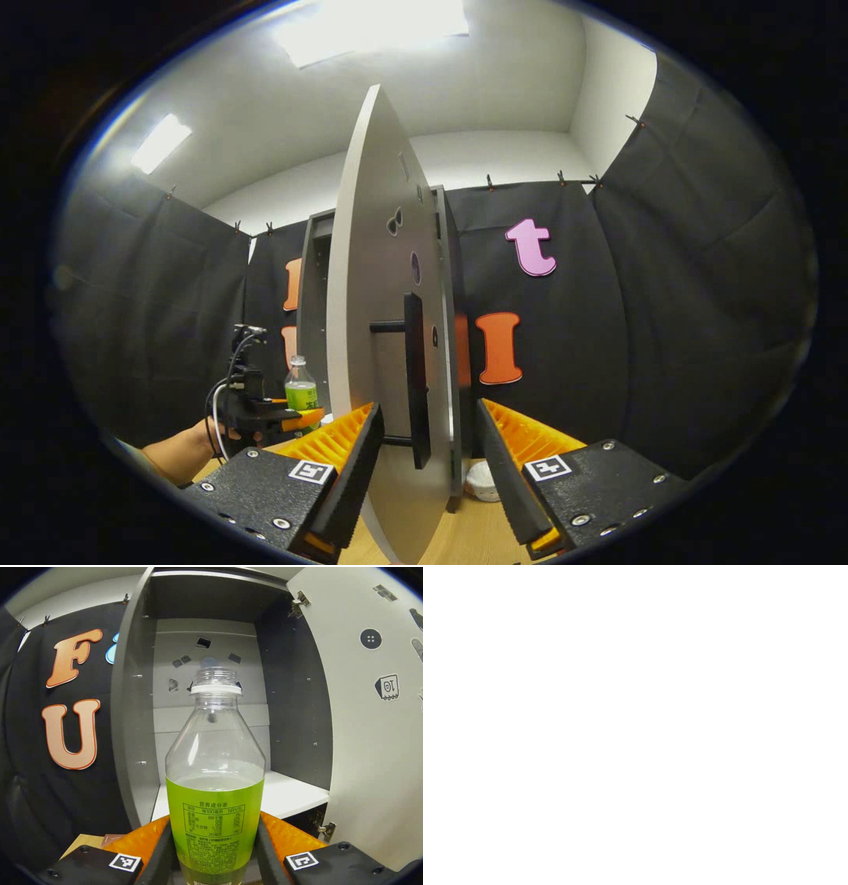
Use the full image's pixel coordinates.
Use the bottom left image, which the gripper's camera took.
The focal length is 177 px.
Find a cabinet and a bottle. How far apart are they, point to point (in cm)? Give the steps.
Cabinet: pixel (131, 714), depth ≈ 25.2 cm
Bottle: pixel (214, 792), depth ≈ 8.4 cm
Difference across the image ≈ 14.3 cm
Depth difference = 25.2 - 8.4 = 16.8 cm
Straight-line distance = √(difference across the image² + depth difference²) = √(14.3² + 16.8²) = 22.1 cm
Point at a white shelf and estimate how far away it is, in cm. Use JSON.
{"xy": [286, 794], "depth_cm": 33.6}
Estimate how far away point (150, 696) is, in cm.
45.8
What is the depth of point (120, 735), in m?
0.205
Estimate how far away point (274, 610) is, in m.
0.414
